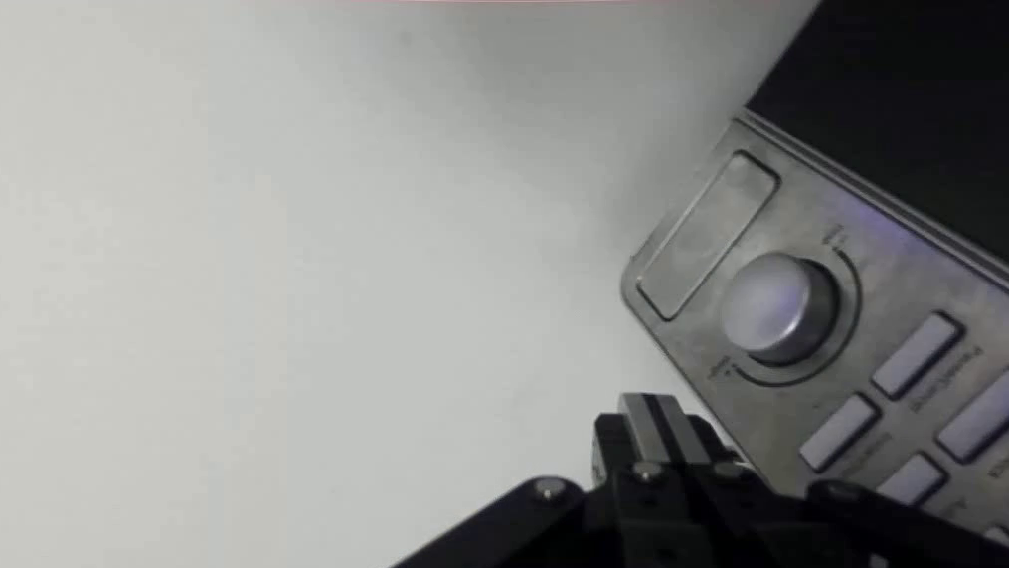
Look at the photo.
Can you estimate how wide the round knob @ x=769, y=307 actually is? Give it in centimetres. Around 3.3 centimetres, I'd say.
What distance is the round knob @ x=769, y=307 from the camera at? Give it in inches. Maybe 7.7 inches.
